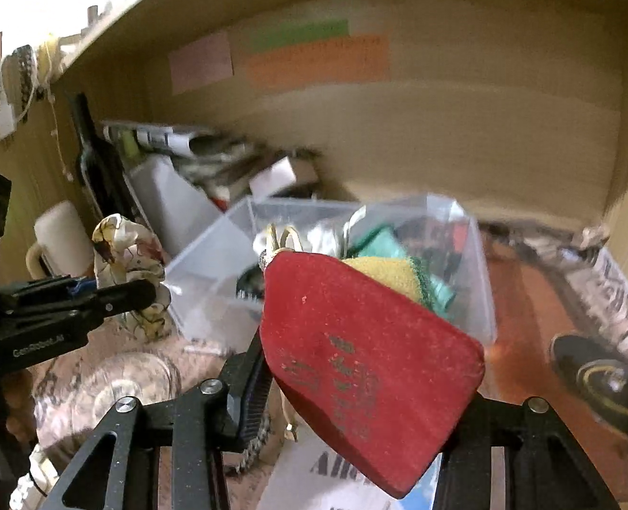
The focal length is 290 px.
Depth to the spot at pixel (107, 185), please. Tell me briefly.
The spot at pixel (107, 185) is at a depth of 31.6 cm.
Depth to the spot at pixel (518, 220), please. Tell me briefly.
The spot at pixel (518, 220) is at a depth of 32.9 cm.
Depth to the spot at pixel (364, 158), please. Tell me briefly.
The spot at pixel (364, 158) is at a depth of 38.5 cm.
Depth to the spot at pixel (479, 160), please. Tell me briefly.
The spot at pixel (479, 160) is at a depth of 31.5 cm.
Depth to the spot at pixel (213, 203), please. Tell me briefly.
The spot at pixel (213, 203) is at a depth of 38.5 cm.
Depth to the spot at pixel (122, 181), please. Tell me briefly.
The spot at pixel (122, 181) is at a depth of 32.8 cm.
